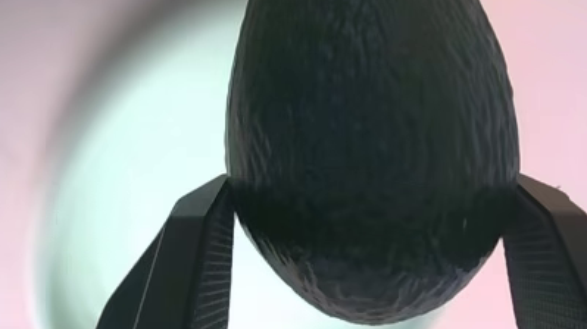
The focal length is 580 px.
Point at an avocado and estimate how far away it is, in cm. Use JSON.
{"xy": [375, 156], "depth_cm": 9.4}
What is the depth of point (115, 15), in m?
0.17
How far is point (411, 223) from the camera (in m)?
0.10
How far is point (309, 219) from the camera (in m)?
0.10
